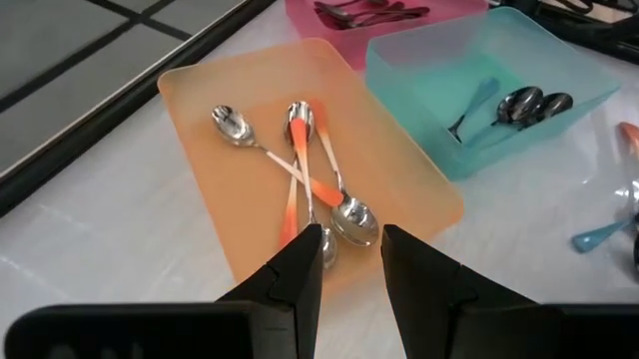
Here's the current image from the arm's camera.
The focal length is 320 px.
From where this photo was taken, how far away is the point at (x=455, y=142) in centimetres? Round it. Tell me briefly.
Answer:
Looks like 30 centimeters.
Determine whether the point at (x=364, y=278) is positioned at a distance of less than 10 centimeters from the camera.
Answer:
no
From this vantage point, how far off is the point at (x=436, y=177) in centimetres? Round it. Tell me briefly.
Answer:
Roughly 27 centimeters from the viewpoint.
I need the actual distance from the point at (x=455, y=142) to the point at (x=364, y=278), not the on-screen one. In centimetres, please. Round it. Tell me briefly.
Answer:
Best guess: 15 centimeters.
